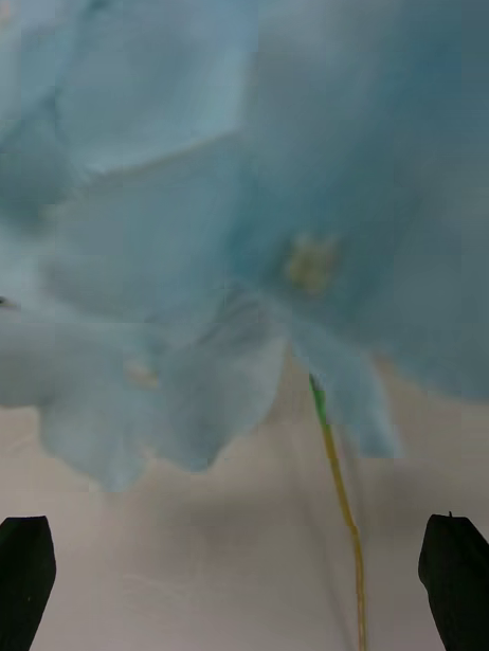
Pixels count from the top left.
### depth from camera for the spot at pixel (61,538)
16 centimetres

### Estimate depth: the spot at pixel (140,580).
17 centimetres

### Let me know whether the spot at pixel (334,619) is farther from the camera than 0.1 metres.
yes

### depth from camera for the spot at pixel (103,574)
17 centimetres

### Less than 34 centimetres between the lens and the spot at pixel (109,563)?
yes

